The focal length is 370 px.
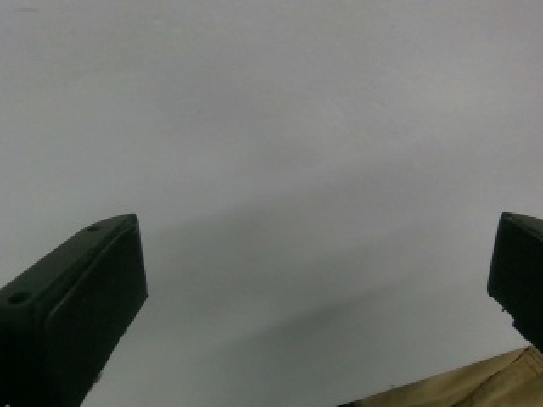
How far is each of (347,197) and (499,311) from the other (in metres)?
0.098

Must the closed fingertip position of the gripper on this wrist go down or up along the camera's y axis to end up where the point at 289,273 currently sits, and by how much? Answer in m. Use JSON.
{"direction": "down", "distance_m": 0.024}

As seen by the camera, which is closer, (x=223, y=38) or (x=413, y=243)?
(x=223, y=38)

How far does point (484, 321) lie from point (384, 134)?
0.345 ft

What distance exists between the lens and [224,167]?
0.486ft

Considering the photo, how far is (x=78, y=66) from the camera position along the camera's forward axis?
0.445 ft

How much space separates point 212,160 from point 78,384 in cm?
9.5

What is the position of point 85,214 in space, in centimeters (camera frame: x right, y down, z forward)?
(-7.2, 0.4, 14.4)

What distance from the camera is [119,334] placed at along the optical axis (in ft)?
0.265

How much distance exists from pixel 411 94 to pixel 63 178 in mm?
144

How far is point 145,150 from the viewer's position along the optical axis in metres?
0.143

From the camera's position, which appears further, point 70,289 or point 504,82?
point 504,82

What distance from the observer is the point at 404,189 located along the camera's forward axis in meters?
0.159

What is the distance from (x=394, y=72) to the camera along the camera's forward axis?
151 mm

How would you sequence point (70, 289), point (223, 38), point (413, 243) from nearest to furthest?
point (70, 289) → point (223, 38) → point (413, 243)

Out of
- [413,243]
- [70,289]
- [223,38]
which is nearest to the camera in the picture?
[70,289]

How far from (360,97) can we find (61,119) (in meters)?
0.116

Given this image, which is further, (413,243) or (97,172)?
(413,243)

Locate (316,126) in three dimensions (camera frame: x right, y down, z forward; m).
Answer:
(0.019, -0.032, 0.150)

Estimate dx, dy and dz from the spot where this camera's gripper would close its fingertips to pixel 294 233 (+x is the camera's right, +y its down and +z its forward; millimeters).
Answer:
(-3, 6, 44)

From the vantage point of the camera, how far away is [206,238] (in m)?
0.152

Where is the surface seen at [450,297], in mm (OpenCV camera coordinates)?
(85, 44, 171)

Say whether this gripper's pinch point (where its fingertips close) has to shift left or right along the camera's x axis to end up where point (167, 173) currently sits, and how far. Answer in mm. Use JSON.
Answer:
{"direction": "left", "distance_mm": 54}

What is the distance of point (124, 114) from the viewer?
0.140 meters

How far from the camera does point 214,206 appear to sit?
0.492ft

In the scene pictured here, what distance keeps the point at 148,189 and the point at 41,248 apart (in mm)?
47

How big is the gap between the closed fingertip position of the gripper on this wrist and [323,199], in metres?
0.045
